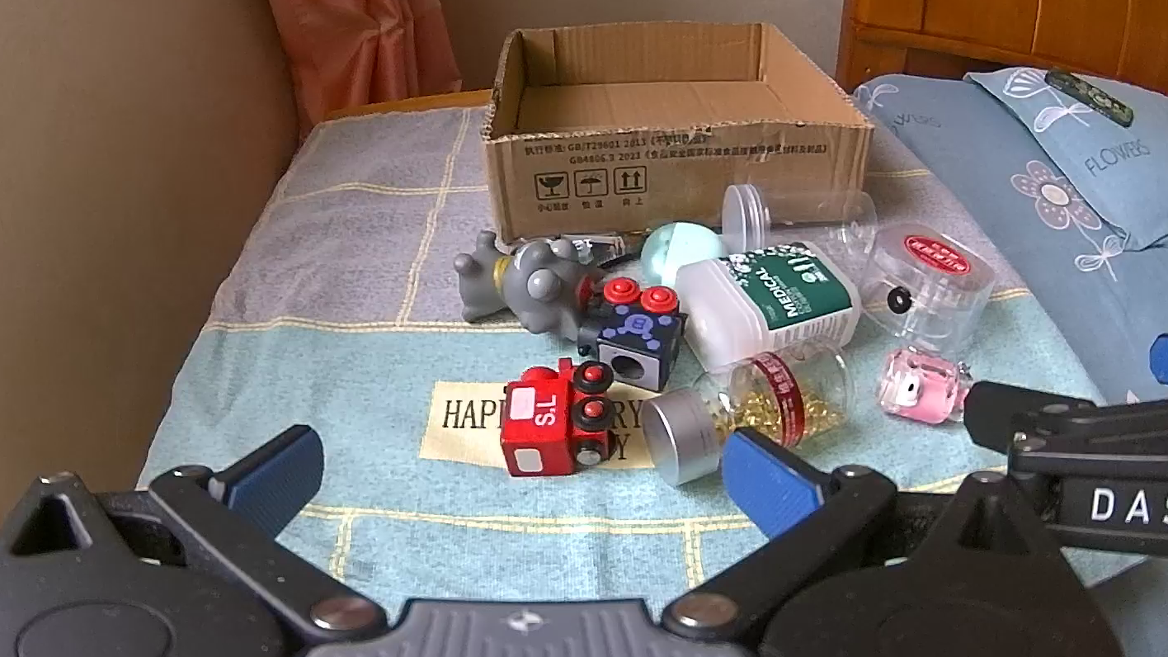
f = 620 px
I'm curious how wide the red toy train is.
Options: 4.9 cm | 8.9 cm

4.9 cm

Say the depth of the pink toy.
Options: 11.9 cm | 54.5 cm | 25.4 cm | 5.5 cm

25.4 cm

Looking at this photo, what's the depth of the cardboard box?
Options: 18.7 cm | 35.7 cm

35.7 cm

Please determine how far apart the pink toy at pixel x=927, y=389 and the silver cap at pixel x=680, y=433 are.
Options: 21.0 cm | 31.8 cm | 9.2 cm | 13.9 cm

13.9 cm

